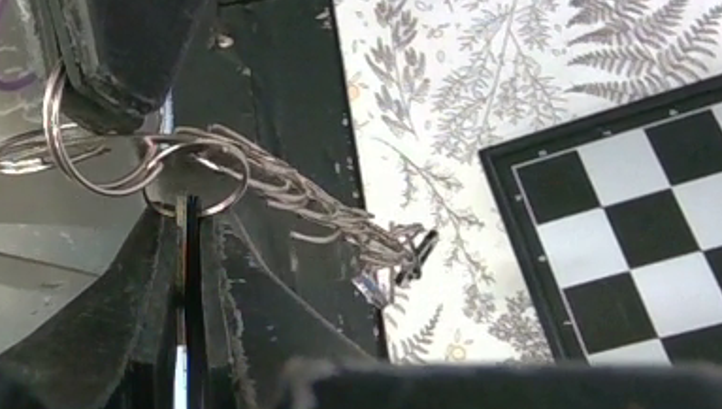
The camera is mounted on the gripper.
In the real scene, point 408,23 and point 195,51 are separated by 14.8 cm, point to point.
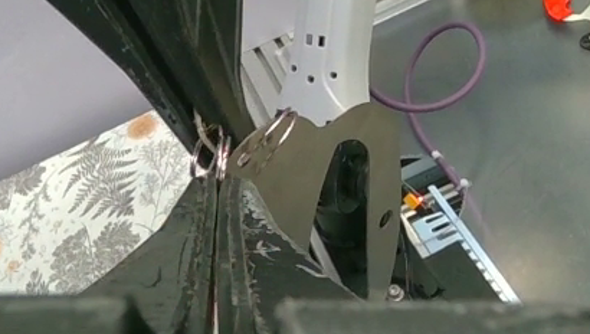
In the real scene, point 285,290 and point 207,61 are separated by 11.3 cm, point to point.
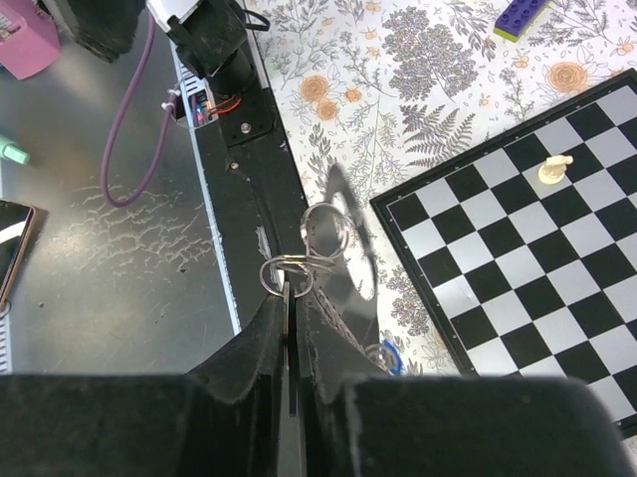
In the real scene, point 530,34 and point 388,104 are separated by 18.7 cm, point to point.
